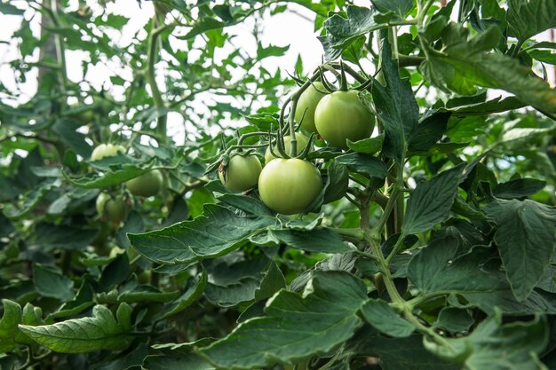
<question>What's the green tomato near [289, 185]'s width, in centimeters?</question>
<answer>Just about 6.2 centimeters.</answer>
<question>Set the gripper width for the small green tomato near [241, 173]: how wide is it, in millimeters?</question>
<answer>Approximately 45 millimeters.</answer>
